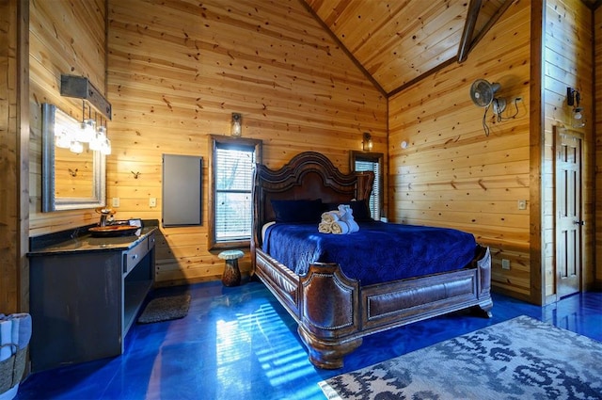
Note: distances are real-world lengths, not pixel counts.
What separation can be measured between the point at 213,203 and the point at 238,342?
2.10 meters

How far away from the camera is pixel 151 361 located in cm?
190

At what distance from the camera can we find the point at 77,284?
185cm

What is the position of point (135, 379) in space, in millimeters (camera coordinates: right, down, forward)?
(-1124, 1224, 1708)

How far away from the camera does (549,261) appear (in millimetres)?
2986

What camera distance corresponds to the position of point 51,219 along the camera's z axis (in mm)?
2035

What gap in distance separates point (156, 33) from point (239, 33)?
1.18 m

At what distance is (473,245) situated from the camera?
2.62 metres

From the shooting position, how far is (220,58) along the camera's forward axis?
3855 millimetres

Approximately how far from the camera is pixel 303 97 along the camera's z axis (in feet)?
14.4

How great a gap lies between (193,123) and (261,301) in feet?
8.80

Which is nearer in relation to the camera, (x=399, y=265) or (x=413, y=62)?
(x=399, y=265)

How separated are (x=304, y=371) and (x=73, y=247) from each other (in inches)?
77.3

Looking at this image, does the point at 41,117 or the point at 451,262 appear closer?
the point at 41,117

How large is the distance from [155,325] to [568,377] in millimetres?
3322

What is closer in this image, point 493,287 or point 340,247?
point 340,247

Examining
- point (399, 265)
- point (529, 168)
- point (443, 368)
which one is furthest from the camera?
point (529, 168)

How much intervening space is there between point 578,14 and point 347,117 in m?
3.26

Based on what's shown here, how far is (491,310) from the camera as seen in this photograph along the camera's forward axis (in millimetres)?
2760

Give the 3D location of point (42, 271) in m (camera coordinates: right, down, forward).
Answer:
(-1.84, 0.51, 1.79)

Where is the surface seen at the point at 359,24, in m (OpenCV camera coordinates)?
(0.98, -2.93, 4.20)

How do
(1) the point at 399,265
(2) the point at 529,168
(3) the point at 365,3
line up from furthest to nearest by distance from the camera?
(3) the point at 365,3
(2) the point at 529,168
(1) the point at 399,265

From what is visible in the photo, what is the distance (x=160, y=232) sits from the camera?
3520 mm
